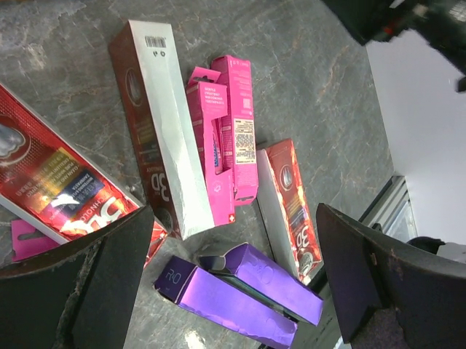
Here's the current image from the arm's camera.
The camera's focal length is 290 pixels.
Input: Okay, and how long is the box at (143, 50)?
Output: 7.5 in
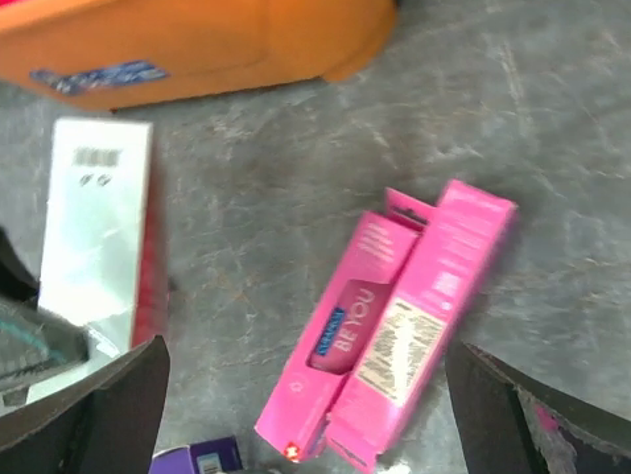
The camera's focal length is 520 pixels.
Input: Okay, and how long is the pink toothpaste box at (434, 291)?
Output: 6.9 in
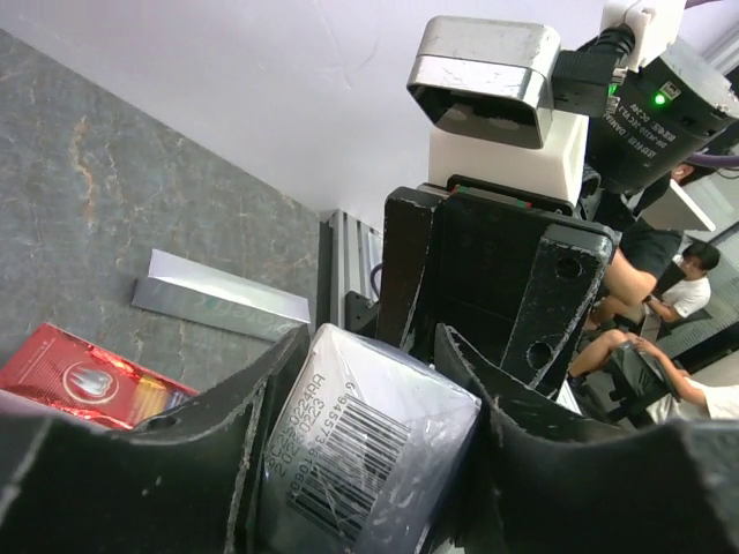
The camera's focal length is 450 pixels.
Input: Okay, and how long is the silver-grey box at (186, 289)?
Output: 6.6 in
